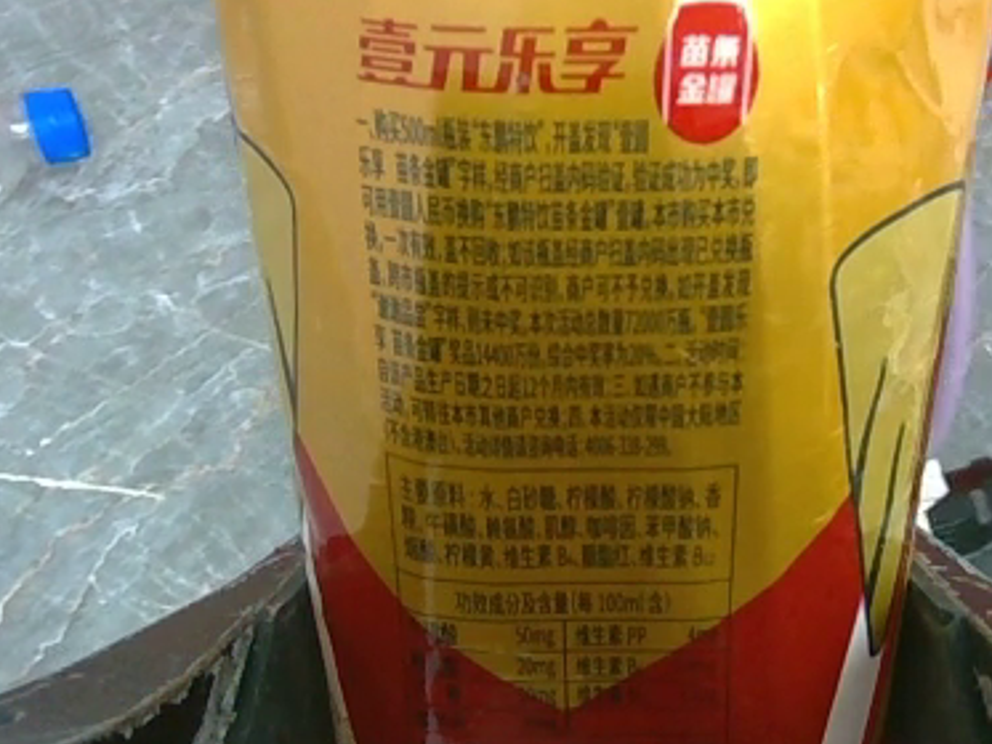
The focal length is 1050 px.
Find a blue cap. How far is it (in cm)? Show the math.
Position in the image: (57, 118)
Edges: (45, 88), (69, 161)
Apparent size = sqrt((69 - 45)**2 + (161 - 88)**2) = 77 px
Real size ~ 3.0 cm
Distance from the camera = focal length * real size / apparent size = 1050 * 3.0 / 77 = 40.9 cm
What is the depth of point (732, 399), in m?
0.082
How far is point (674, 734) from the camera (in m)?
0.098
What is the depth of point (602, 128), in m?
0.071
